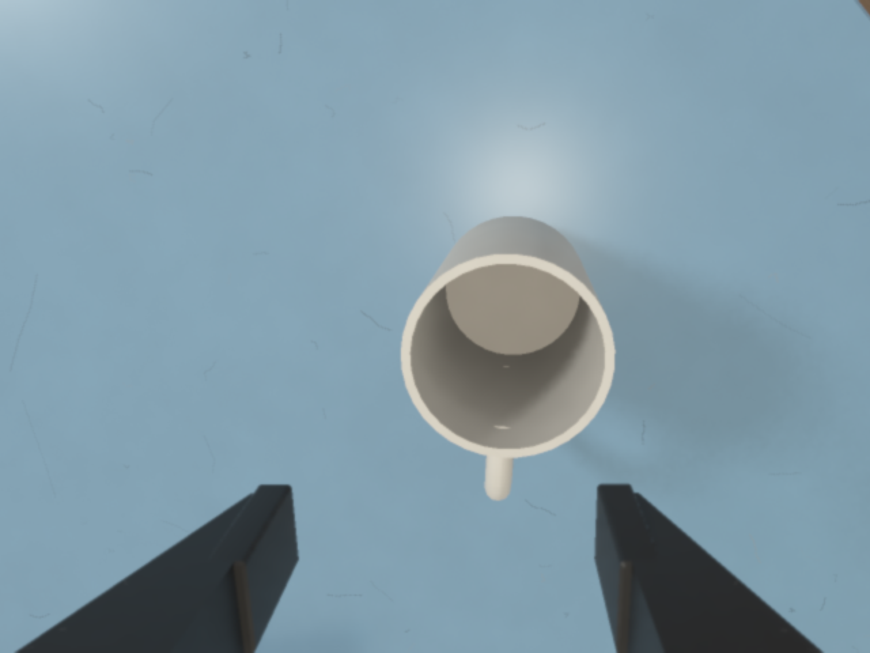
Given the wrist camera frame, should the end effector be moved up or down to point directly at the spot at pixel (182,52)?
up
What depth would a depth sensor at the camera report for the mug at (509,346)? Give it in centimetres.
approximately 32.0 centimeters
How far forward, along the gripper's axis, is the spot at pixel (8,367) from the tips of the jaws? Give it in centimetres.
approximately 21.0 centimeters
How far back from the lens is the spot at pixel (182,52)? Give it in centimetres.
approximately 29.7 centimeters
